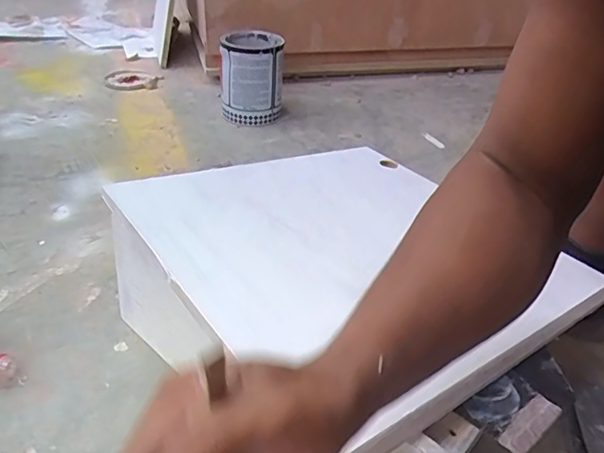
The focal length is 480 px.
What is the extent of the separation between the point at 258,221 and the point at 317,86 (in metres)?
1.038

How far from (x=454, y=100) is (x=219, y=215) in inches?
45.65

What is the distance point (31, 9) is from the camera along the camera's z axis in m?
2.131

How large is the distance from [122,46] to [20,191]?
98.2 centimetres

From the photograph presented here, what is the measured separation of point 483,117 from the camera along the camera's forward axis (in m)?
1.457

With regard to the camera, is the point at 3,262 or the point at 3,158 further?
the point at 3,158

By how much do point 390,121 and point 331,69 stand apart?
315 mm

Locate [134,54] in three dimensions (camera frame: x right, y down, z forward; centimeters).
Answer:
(-59.0, -60.5, 169.9)

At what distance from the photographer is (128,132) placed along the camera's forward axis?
1.181 metres

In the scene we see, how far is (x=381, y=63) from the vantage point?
63.28 inches

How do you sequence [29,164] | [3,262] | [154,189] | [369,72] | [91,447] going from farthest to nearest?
[369,72]
[29,164]
[3,262]
[154,189]
[91,447]

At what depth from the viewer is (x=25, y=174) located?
100.3 centimetres

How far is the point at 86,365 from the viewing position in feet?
2.103

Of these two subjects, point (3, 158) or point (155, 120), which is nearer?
point (3, 158)

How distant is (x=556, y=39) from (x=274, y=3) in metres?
1.249

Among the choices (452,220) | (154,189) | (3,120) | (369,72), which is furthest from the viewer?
(369,72)

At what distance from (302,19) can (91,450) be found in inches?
49.56

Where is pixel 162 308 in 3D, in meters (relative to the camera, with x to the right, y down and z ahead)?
(-0.176, 0.103, 0.606)

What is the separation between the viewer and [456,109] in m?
1.462

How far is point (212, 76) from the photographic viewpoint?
147.2cm

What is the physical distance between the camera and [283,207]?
0.652m

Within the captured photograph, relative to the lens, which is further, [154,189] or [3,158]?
[3,158]

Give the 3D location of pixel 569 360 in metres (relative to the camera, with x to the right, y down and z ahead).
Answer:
(0.380, 0.190, 0.684)
